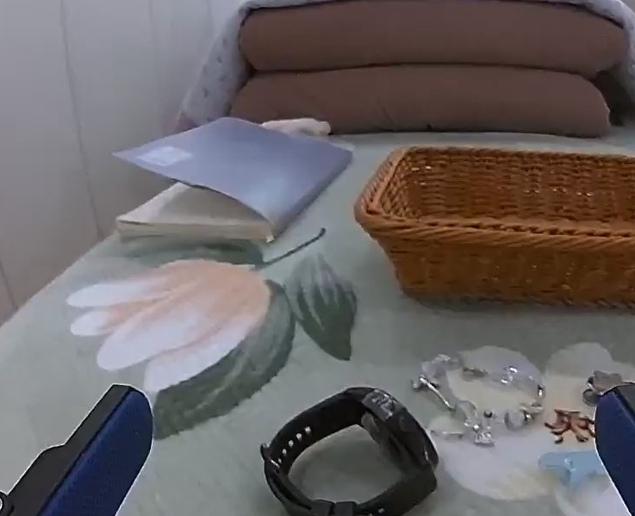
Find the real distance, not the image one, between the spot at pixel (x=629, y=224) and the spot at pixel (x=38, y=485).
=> 46.0 cm
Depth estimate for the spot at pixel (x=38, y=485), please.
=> 7.4 cm
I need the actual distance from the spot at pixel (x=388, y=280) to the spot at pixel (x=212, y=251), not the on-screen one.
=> 16.2 cm
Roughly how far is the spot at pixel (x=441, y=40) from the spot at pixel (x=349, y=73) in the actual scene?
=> 15.4 cm
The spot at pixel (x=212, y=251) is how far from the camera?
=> 46.0 cm
